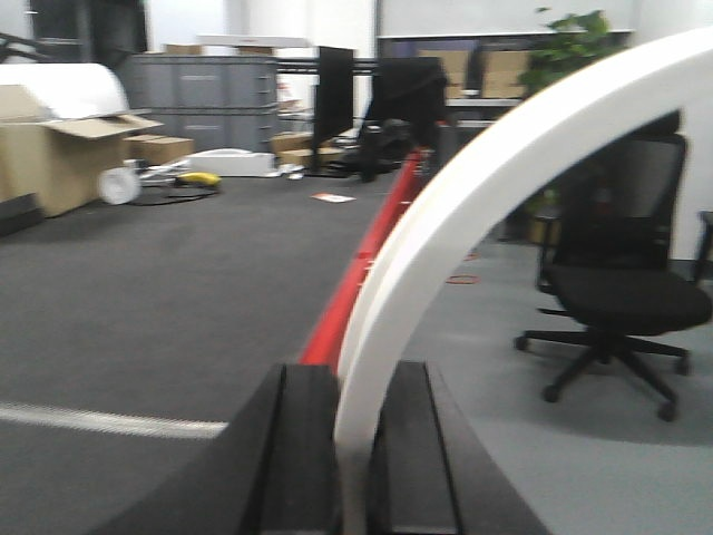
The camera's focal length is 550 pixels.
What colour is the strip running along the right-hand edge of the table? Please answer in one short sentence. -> The strip along the edge of the table is red.
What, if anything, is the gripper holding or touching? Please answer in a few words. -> A curved white tube-like object
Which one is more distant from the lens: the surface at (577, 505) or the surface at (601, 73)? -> The surface at (577, 505) is further away.
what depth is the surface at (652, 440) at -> About 234.3 centimetres.
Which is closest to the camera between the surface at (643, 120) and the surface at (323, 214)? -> The surface at (643, 120) is the nearer one.
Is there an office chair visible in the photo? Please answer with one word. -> Yes
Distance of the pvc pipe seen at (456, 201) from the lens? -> Its depth is about 8.4 centimetres.
